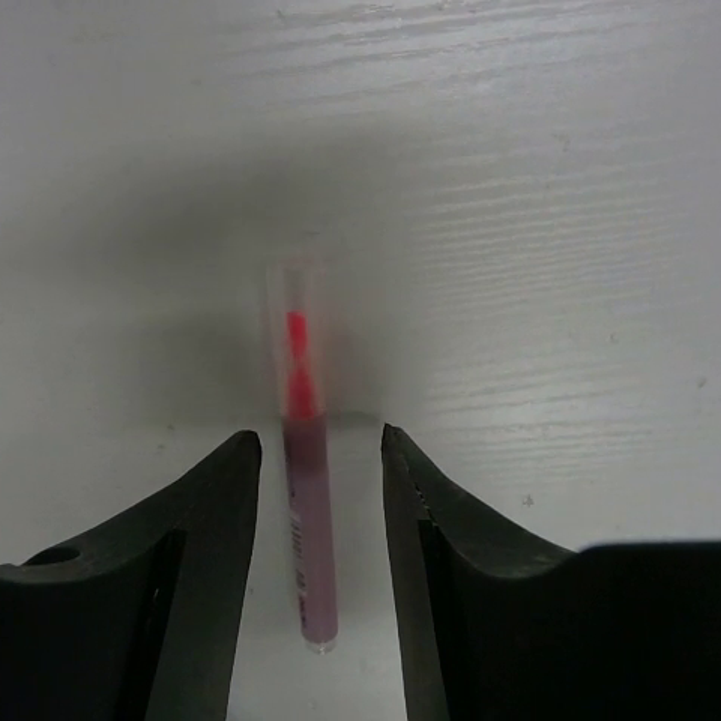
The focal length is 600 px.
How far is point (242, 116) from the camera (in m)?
0.135
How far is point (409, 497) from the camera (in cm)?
9.8
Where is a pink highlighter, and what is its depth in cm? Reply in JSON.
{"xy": [302, 401], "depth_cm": 16.1}
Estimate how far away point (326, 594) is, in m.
0.185
